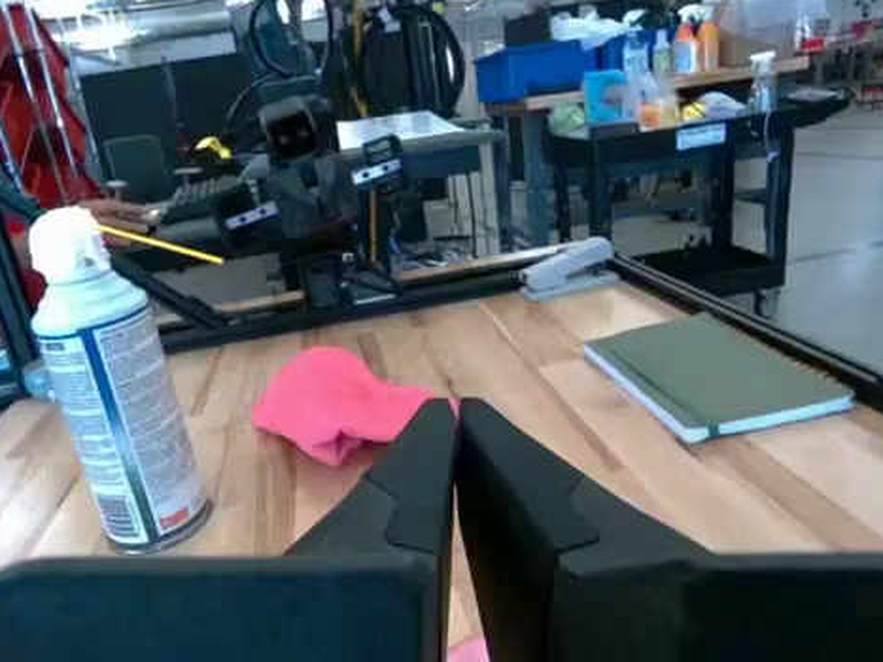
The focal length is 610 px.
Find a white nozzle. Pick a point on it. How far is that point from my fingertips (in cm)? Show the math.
Where the fingertips would meet: at (458, 424), depth: about 10.9 cm
White nozzle: at (69, 252), depth: about 34.6 cm
Forward = object depth - fingertip depth = 34.6 - 10.9 = 23.7 cm
Right of the fingertips: about -19.8 cm
Down from the fingertips: about -5.7 cm
Straight-line distance = sqrt(forward^2 + right^2 + down^2) = sqrt(23.7^2 + (-19.8)^2 + (-5.7)^2) = 31.4 cm
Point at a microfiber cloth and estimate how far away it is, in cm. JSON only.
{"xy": [329, 405], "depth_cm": 45.2}
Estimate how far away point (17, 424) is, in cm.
60.4
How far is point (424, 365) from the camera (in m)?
0.605
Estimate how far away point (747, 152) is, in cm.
233.1
